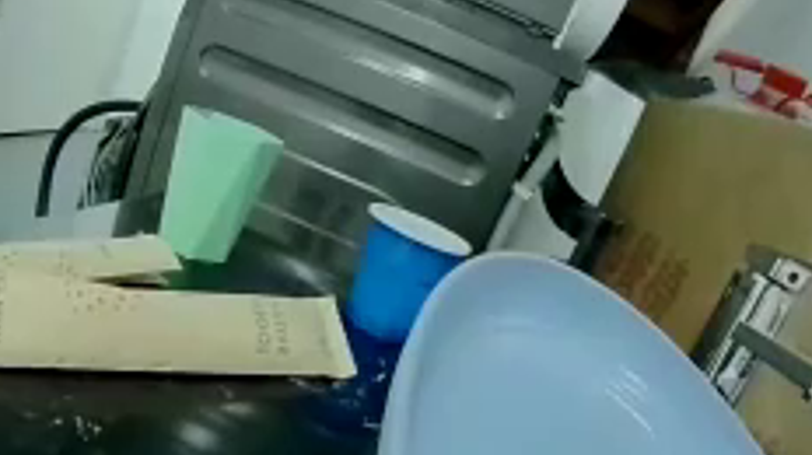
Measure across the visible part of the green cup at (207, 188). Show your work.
Physical size ≈ 6.0 cm
Edge pixels: (170, 172), (254, 208)
Apparent size = √((254 - 170)² + (208 - 172)²) = 91 px
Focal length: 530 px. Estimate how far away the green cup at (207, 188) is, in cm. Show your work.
Distance = focal length · physical size / apparent size = 530 · 6.0 / 91 = 34.9 cm
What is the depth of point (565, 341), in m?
0.196
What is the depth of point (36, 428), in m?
0.157
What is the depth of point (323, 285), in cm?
40.0
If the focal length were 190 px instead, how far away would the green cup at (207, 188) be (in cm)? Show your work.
Distance = focal length · physical size / apparent size = 190 · 6.0 / 91 = 12.5 cm
